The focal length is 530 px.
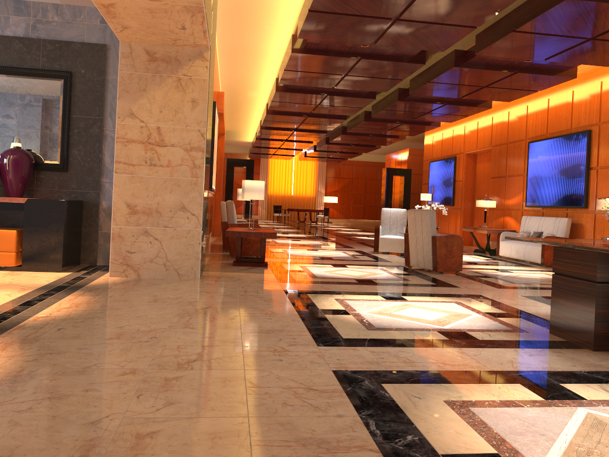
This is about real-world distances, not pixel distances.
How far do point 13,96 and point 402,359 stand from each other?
20.3 ft

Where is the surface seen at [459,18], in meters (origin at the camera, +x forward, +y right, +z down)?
(6.37, 1.87, -2.28)

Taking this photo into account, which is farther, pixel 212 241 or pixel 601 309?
pixel 212 241

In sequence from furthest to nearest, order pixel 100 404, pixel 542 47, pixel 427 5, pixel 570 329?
pixel 542 47, pixel 427 5, pixel 570 329, pixel 100 404

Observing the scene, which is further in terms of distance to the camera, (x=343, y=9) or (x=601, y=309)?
(x=343, y=9)

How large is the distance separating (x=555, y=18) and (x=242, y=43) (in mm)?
6291

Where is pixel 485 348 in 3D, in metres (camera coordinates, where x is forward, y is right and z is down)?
(3.67, 1.26, 0.99)

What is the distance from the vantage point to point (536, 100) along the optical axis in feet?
38.1

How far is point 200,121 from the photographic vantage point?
624 centimetres

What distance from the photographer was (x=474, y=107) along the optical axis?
38.2ft

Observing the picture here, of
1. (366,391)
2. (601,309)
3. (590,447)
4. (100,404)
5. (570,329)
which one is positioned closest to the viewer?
(590,447)

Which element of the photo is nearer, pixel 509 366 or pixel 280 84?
pixel 509 366

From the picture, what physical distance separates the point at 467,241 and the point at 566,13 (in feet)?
31.9

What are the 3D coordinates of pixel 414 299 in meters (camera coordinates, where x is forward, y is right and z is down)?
(5.61, 1.17, 0.97)

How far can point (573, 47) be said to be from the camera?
729cm

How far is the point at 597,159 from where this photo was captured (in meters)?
9.55

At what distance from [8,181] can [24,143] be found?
24.6 inches

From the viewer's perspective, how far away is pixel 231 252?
8759mm

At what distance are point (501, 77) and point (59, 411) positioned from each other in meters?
8.60

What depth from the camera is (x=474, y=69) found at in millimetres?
8607

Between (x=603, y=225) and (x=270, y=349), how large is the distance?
26.5ft

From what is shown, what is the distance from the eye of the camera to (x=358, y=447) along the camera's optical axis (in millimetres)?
2075

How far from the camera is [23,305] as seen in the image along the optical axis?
437cm
